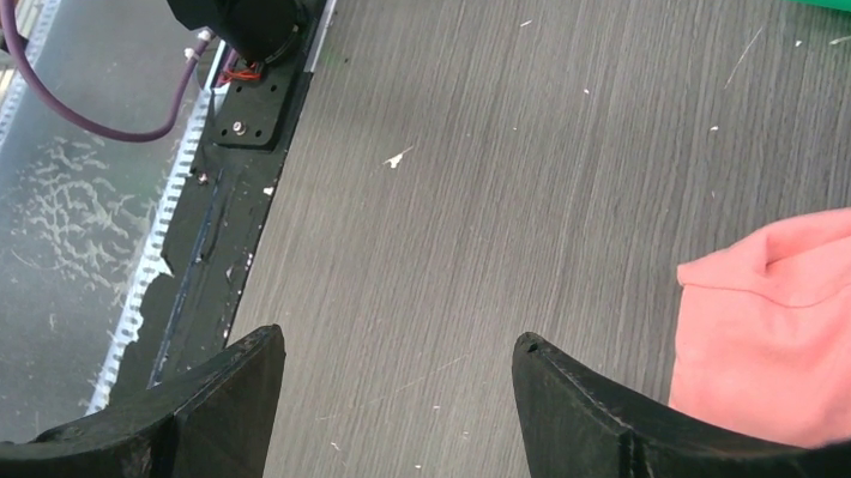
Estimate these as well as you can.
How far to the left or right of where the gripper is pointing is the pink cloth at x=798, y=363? Right by 16.0 cm
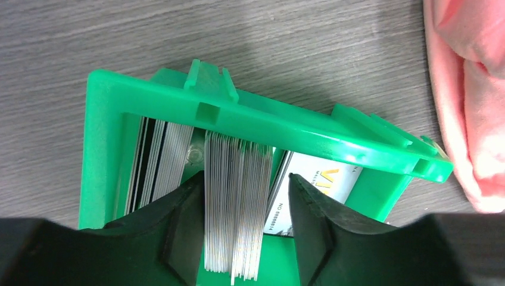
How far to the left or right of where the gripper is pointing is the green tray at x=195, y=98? Left by 1.6 cm
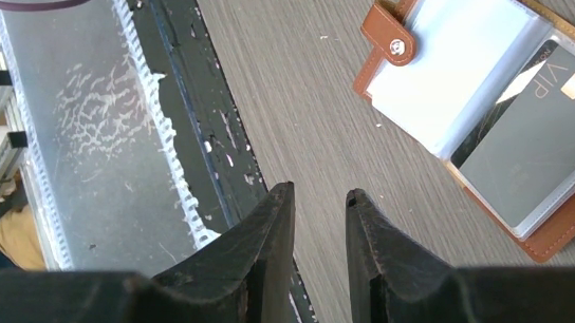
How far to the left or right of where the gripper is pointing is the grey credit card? Right by 11.5 cm
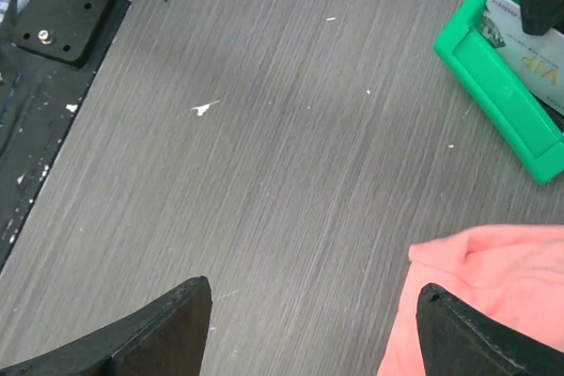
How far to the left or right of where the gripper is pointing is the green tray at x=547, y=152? Right by 14.0 cm
